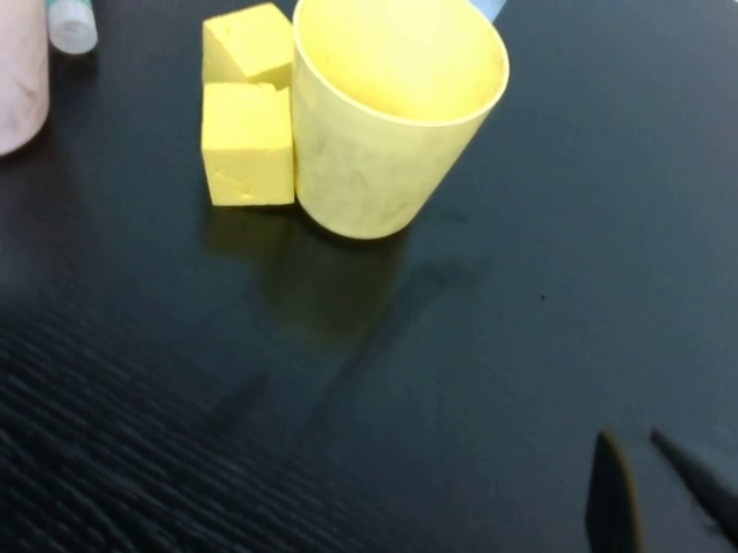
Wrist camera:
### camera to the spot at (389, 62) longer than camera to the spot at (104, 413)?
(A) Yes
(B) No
(A) Yes

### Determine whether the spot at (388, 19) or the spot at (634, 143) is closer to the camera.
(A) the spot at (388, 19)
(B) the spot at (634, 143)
(A) the spot at (388, 19)

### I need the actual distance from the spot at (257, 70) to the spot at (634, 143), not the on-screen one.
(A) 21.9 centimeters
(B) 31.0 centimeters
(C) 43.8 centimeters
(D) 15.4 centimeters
(A) 21.9 centimeters

